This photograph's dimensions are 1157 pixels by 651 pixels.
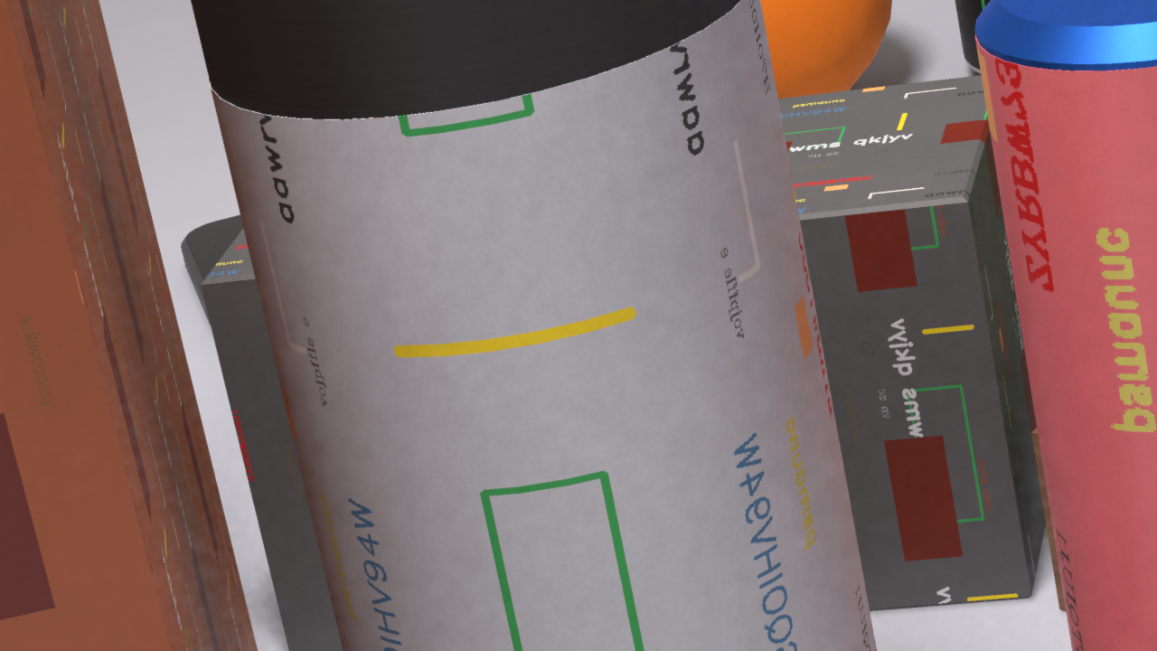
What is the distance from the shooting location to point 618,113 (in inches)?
19.13

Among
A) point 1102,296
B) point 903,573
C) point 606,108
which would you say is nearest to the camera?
point 606,108

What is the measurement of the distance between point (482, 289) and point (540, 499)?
1.20 inches

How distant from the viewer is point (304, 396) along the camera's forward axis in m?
0.515

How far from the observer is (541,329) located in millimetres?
492

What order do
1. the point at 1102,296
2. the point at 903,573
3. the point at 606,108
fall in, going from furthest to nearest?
the point at 903,573 > the point at 1102,296 > the point at 606,108

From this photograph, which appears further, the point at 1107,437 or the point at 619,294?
the point at 1107,437

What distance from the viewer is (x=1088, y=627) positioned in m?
0.557

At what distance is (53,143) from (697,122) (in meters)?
0.087

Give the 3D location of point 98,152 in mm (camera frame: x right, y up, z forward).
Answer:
(-68, 25, 536)

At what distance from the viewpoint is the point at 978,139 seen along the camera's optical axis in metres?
0.659

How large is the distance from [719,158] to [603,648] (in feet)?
0.223

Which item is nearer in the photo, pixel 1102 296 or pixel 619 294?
pixel 619 294

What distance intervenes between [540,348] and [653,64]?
4.0 cm

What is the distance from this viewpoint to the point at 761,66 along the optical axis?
50.8cm

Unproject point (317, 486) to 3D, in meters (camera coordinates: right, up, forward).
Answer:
(-0.036, -0.022, 0.523)

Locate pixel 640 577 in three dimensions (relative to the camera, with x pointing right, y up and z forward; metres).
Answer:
(0.008, -0.034, 0.506)

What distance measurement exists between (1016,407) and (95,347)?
0.829ft

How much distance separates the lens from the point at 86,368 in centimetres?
44.9

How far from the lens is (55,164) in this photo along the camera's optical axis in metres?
0.452

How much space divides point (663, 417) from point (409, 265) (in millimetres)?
40

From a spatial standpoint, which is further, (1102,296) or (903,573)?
(903,573)

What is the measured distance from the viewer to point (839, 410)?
0.652 metres
